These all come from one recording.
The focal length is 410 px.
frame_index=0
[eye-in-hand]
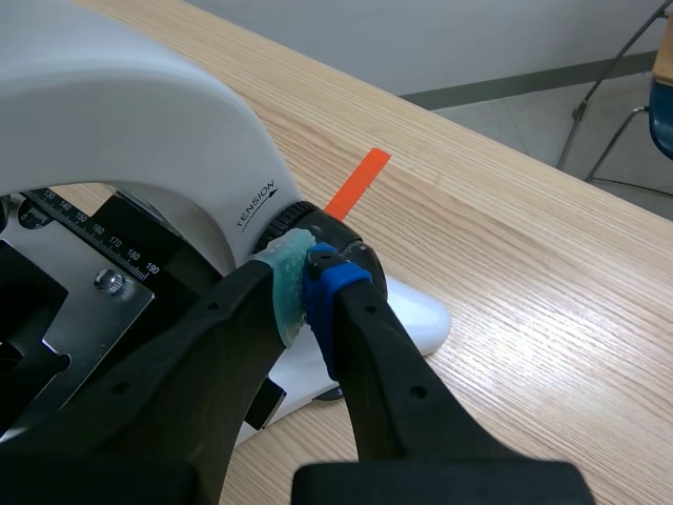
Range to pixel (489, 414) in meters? 0.297 meters
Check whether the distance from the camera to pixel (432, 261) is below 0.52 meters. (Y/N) Y
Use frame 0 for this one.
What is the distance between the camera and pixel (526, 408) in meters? 0.297 meters
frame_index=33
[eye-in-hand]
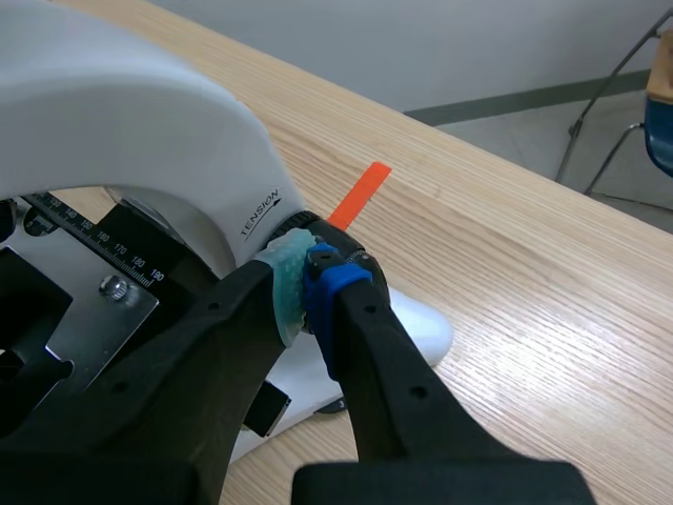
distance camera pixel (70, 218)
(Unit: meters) 0.165 meters
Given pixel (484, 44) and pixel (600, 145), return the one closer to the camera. Pixel (484, 44)
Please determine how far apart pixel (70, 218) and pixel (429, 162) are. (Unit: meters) 0.313 meters
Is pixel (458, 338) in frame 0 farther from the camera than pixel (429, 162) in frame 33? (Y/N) N
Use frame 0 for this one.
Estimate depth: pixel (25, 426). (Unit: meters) 0.131 meters
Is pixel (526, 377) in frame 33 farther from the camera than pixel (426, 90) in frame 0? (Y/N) N
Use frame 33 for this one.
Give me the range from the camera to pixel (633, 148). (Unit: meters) 1.431 meters
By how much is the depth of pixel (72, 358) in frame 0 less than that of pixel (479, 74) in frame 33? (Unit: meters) 1.184 meters
